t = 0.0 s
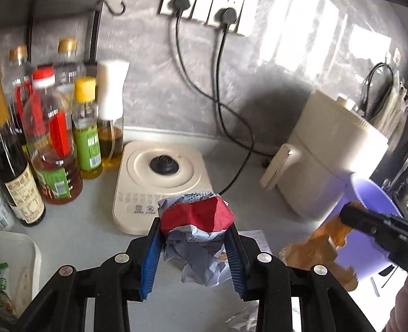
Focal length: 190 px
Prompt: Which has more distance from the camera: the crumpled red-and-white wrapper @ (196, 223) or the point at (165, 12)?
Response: The point at (165, 12).

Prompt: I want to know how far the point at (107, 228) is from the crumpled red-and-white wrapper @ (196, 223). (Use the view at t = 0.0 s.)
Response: 22.6 centimetres.

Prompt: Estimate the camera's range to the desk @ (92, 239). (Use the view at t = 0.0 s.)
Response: 23.4 centimetres.

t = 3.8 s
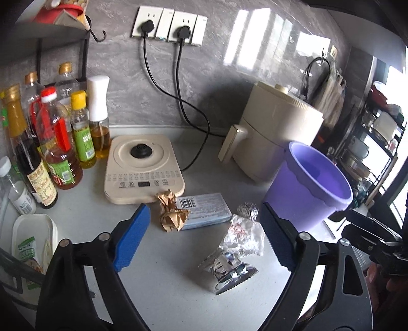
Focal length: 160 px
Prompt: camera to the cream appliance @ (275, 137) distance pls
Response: 34.1 centimetres.

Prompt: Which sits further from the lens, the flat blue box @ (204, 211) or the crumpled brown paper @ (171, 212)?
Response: The flat blue box.

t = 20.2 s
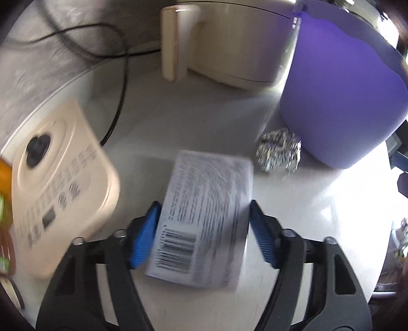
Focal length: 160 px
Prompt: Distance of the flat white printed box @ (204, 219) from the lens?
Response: 9.9 centimetres.

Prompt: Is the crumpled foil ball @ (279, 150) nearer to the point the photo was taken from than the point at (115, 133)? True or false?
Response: True.

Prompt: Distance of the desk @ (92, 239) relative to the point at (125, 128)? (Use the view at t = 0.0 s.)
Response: 25.2 centimetres.

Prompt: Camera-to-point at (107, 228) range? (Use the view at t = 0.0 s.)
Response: 25.7 centimetres.

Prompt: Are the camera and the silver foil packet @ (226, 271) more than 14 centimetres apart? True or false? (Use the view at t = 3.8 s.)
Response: True.

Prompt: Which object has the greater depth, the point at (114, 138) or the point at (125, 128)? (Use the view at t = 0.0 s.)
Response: The point at (125, 128).

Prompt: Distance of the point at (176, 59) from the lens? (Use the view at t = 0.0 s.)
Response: 33.0 centimetres.

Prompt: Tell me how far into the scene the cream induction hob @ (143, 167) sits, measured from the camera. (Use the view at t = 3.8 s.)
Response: 33.3 centimetres.

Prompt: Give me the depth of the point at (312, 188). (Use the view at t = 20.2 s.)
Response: 13.3 centimetres.

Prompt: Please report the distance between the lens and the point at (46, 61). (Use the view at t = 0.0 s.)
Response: 24.3 centimetres.

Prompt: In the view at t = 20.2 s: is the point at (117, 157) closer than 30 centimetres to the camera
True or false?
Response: True.

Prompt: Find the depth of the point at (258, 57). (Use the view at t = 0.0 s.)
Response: 35.4 centimetres.

